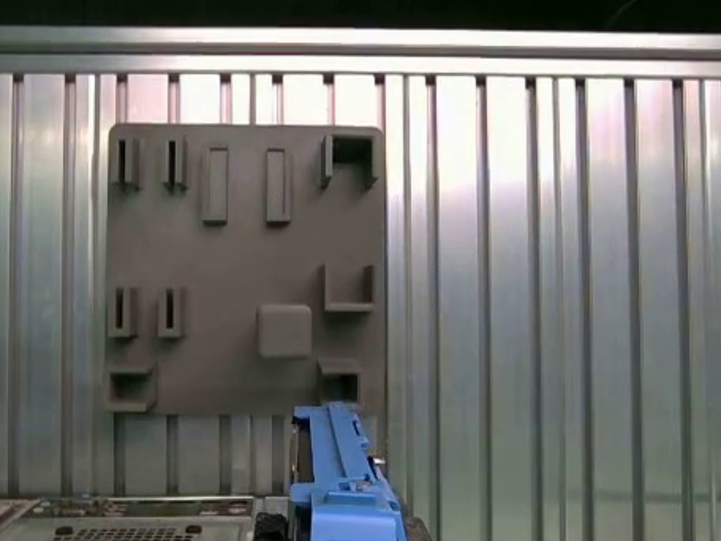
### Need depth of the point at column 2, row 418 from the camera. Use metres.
0.44 m

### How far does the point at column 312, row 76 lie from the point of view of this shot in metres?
0.48 m

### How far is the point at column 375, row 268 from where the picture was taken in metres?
0.44 m

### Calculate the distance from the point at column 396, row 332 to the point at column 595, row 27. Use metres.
1.16 m

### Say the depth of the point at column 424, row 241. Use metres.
0.49 m

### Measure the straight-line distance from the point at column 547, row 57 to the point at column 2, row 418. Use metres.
0.50 m

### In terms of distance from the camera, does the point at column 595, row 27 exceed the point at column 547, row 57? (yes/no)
yes

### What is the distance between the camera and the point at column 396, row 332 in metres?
0.48 m

